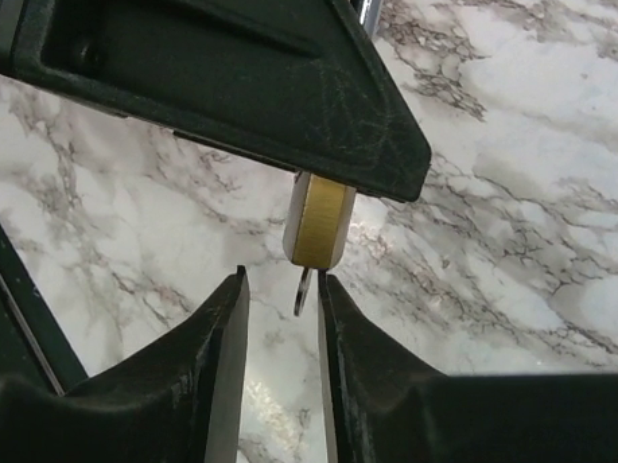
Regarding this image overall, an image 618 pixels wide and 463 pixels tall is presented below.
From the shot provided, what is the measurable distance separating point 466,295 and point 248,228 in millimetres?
180

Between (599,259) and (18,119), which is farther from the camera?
(18,119)

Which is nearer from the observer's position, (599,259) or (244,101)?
(244,101)

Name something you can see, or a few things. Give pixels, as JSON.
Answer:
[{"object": "thin metal key", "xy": [303, 290]}]

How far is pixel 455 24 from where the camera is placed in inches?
17.31

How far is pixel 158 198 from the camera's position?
0.471m

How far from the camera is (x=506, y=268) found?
14.79 inches

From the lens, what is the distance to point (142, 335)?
438 millimetres

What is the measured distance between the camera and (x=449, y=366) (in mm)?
368

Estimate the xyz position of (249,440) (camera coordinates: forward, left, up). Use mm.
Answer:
(390, 43, -153)

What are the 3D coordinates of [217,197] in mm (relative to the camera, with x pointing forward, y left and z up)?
(455, 79, 30)

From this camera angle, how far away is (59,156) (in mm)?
516

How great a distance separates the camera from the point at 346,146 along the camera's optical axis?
0.112 m

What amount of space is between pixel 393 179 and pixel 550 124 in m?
0.333

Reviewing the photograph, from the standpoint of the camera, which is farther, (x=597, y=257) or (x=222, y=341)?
(x=597, y=257)

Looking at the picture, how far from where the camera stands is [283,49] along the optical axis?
10.9 centimetres
